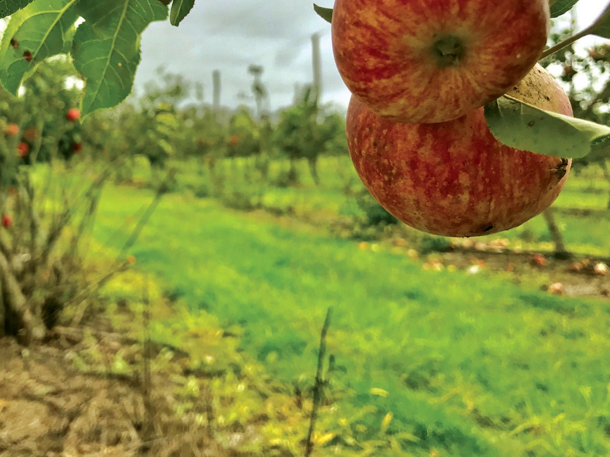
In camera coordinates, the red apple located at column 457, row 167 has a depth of 9.6 in.
